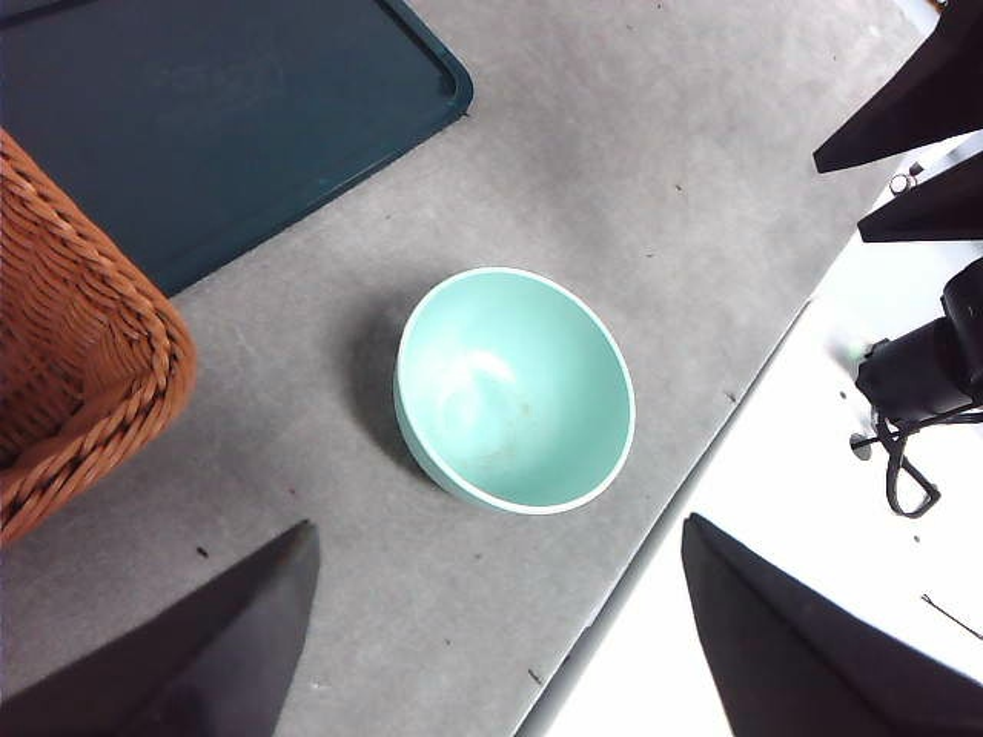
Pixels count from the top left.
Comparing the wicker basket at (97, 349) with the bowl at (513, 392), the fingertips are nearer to the wicker basket.
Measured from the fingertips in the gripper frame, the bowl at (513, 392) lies 0.5 cm to the right, 7.1 cm down and 24.0 cm forward.
